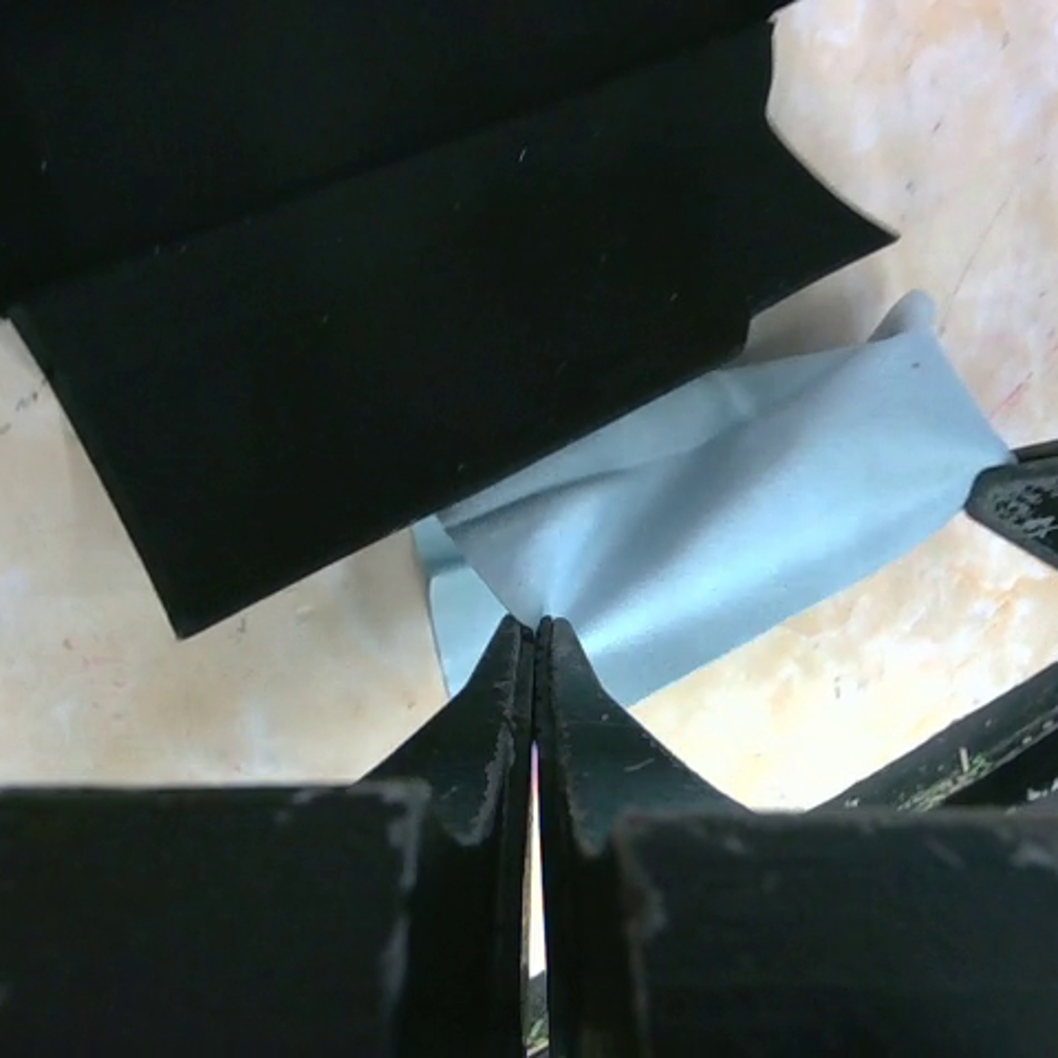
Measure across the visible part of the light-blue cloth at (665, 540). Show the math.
True size: about 12.1 cm
Edges: (441, 658), (962, 385)
Size in pixels = sqrt((962 - 441)^2 + (658 - 385)^2) = 588 px
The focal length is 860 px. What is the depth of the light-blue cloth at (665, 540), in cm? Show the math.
Depth = focal length * true size / size in pixels = 860 * 12.1 / 588 = 17.7 cm
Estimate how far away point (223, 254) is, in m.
0.142
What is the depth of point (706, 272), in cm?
16.6
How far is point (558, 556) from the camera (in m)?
0.153
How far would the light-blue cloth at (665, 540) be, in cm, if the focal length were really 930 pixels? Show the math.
Depth = focal length * true size / size in pixels = 930 * 12.1 / 588 = 19.1 cm
